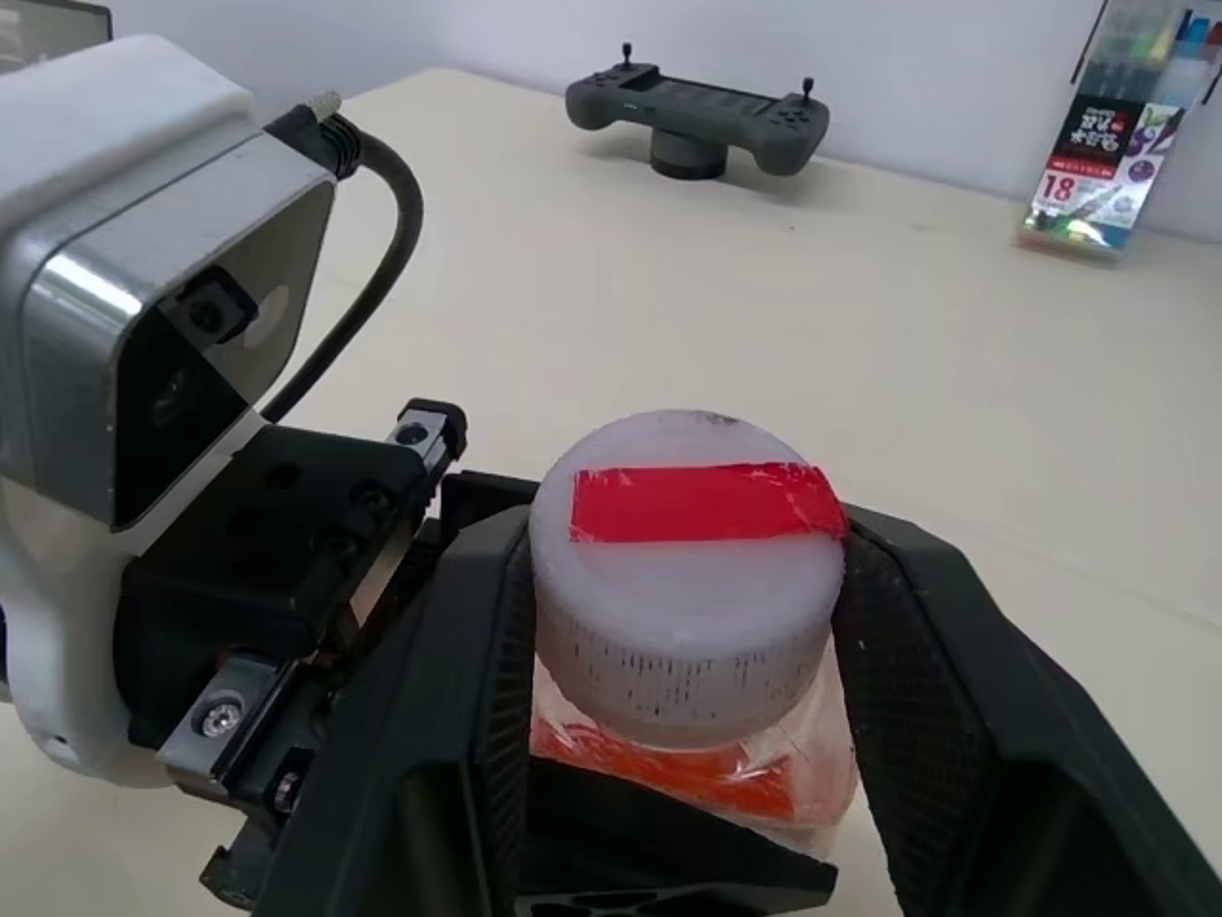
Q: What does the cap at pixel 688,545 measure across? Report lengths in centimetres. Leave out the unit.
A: 3.5
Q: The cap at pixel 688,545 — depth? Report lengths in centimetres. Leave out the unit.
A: 8.8
